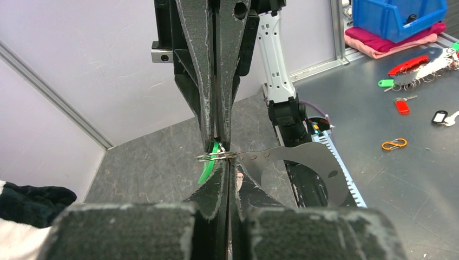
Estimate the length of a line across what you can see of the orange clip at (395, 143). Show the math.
Actual size ≈ 5.5 cm
Endpoints: (382, 147), (406, 141)
Size in the image = √((406 - 382)² + (147 - 141)²) = 25 px
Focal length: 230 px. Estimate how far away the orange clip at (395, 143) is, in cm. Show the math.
Distance = focal length × actual size / size in the image = 230 × 5.5 / 25 = 50.6 cm
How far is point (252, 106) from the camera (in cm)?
84.1
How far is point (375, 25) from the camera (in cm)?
77.4
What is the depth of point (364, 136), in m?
0.584
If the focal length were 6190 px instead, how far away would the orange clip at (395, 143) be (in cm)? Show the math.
Distance = focal length × actual size / size in the image = 6190 × 5.5 / 25 = 1361.8 cm
